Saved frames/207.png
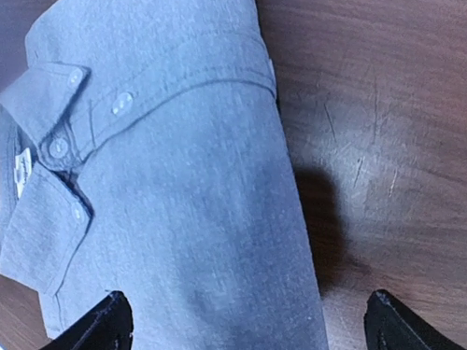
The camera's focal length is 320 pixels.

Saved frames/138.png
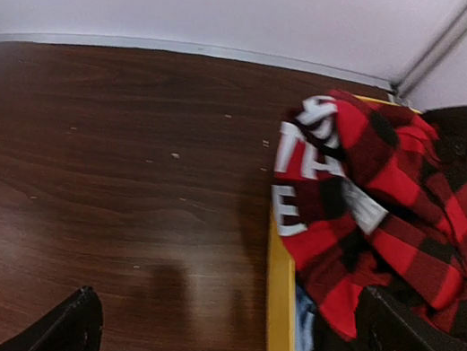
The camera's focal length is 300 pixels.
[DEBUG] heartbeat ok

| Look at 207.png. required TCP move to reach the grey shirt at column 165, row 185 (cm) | left 3.2 / up 2.4 / forward 4.2 |
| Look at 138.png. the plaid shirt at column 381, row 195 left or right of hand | right |
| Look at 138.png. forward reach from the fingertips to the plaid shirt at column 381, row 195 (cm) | 10.8 |
